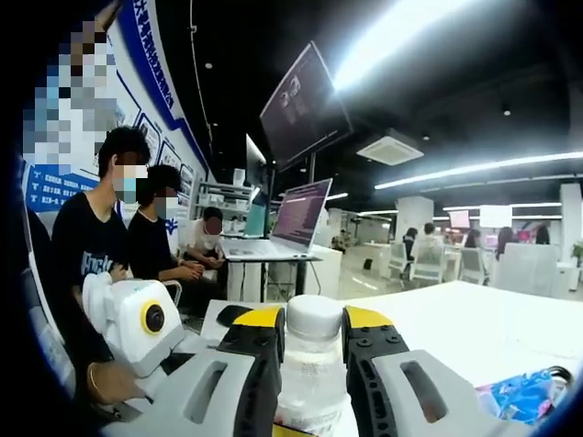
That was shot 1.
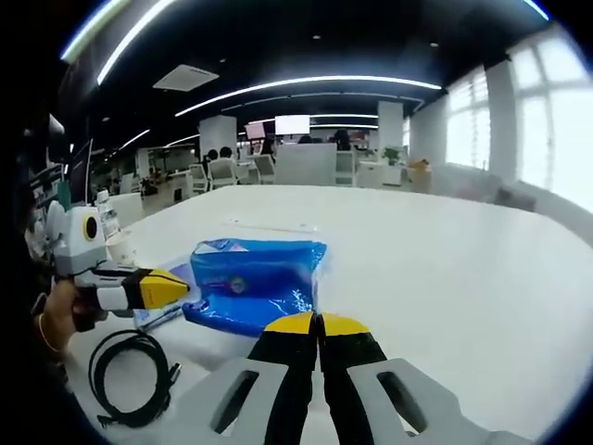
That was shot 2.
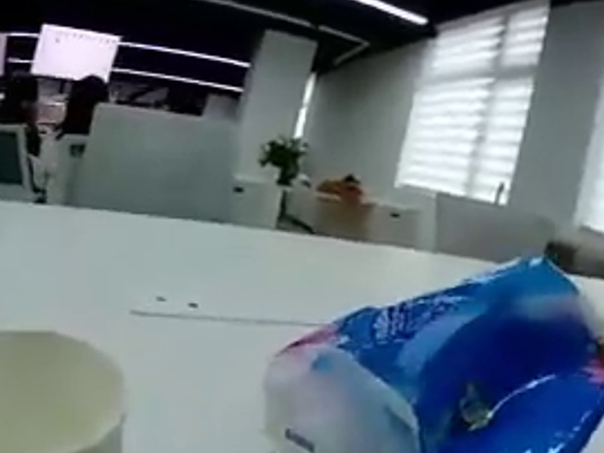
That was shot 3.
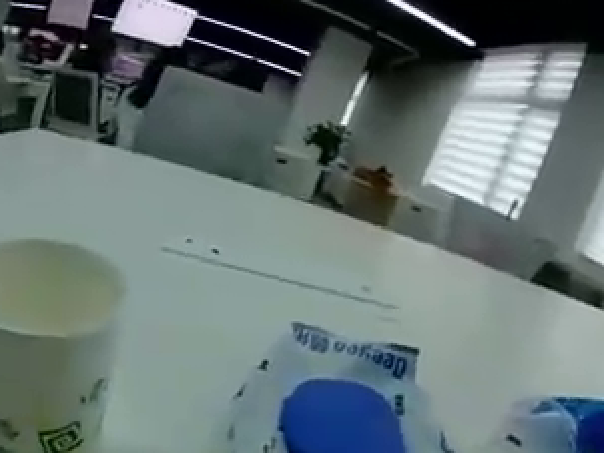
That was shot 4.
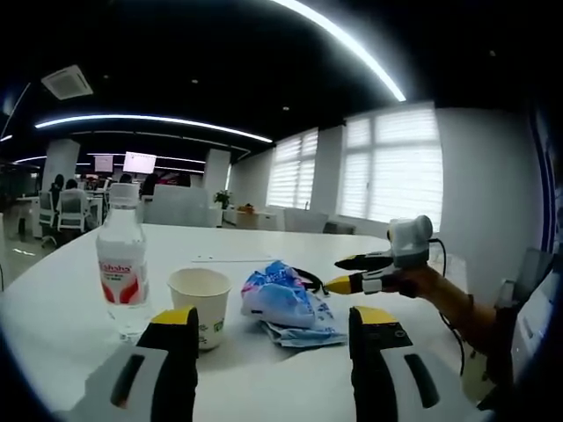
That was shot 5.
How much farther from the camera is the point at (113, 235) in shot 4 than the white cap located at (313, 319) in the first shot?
0.32 meters
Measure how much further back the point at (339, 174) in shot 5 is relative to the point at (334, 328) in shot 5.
about 2.84 meters
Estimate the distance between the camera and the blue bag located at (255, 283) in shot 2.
about 0.15 meters
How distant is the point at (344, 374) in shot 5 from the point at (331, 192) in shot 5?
about 3.26 meters
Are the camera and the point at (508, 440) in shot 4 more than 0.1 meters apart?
yes
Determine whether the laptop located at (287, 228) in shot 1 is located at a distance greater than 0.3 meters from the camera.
yes
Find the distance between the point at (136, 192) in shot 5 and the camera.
about 0.14 meters
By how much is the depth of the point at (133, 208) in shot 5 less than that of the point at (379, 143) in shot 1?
2.74 meters
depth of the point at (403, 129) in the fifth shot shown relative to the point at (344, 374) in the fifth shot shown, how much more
about 1.87 meters
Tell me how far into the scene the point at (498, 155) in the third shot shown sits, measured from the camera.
about 3.43 meters
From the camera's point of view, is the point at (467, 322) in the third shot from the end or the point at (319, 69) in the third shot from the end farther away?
the point at (319, 69) in the third shot from the end
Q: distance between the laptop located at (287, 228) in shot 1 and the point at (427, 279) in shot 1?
about 2.61 meters
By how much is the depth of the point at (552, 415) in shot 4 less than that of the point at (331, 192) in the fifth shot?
2.98 meters
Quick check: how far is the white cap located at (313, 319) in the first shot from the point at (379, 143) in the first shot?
about 3.41 meters
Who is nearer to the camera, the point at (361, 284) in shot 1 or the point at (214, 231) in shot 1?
the point at (214, 231) in shot 1
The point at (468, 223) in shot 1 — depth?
about 2.31 meters
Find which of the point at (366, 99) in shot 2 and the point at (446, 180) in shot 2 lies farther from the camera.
the point at (366, 99) in shot 2
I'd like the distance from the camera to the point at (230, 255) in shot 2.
about 0.16 meters
